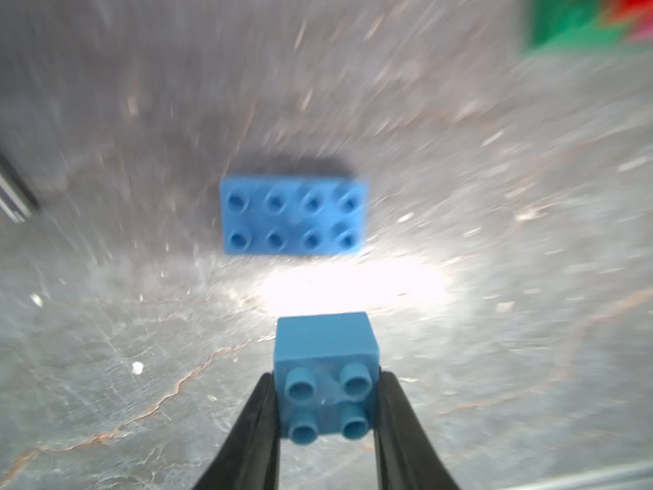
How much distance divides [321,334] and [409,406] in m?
0.031

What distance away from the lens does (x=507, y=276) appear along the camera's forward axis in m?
0.169

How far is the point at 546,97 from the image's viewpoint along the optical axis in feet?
0.458

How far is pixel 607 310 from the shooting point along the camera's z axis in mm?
185

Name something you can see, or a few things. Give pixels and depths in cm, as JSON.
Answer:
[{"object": "short blue brick", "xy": [325, 339], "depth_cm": 8.7}, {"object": "long blue brick", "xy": [292, 217], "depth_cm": 12.2}]

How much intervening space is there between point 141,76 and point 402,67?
0.117m

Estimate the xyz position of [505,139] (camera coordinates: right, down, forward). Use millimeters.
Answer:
(94, -52, 143)

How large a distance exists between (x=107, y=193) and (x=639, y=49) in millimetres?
273

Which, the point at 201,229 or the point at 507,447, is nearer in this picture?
the point at 201,229

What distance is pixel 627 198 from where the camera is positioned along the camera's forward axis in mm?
162

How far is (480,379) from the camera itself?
191 mm

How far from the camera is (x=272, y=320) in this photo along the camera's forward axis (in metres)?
0.159

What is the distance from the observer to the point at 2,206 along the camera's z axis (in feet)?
0.386

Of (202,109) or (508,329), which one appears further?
(508,329)

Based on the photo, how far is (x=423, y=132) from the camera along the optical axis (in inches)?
5.42

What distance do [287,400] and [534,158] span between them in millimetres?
166

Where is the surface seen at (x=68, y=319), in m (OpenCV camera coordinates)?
(-0.138, 0.037, 0.146)
